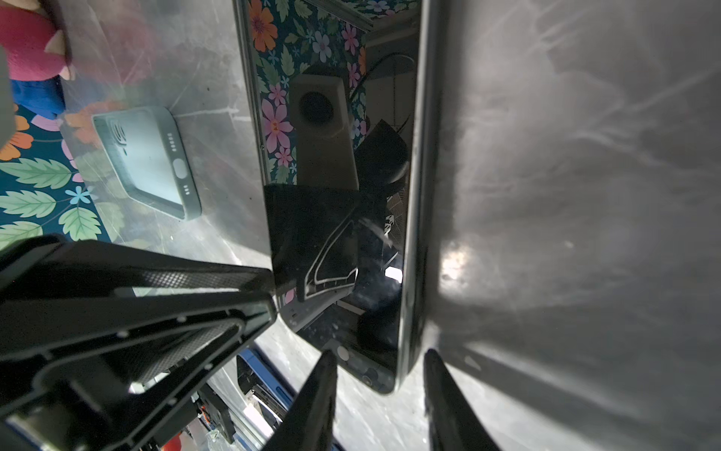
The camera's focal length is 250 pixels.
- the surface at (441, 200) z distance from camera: 77 mm
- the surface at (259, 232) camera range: 148 mm
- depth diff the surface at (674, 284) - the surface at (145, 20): -92 mm
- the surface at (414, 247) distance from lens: 80 mm
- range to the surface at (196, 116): 147 mm
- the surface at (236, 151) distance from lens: 134 mm
